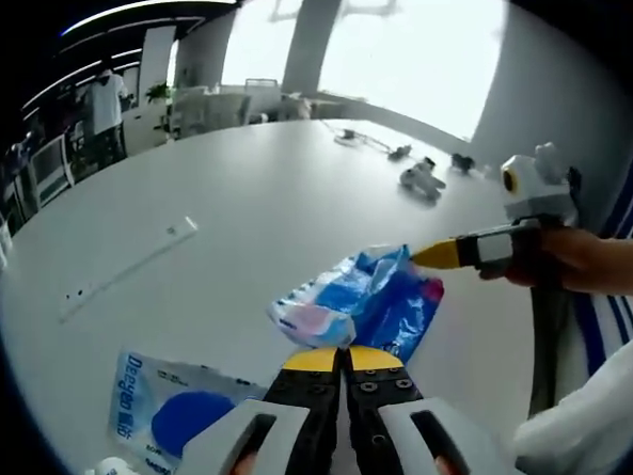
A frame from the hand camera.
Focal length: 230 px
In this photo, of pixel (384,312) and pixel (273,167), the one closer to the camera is pixel (384,312).
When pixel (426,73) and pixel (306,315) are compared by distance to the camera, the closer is pixel (306,315).
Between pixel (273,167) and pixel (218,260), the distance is three hundred forty-three millimetres.
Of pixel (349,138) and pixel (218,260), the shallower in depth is pixel (218,260).
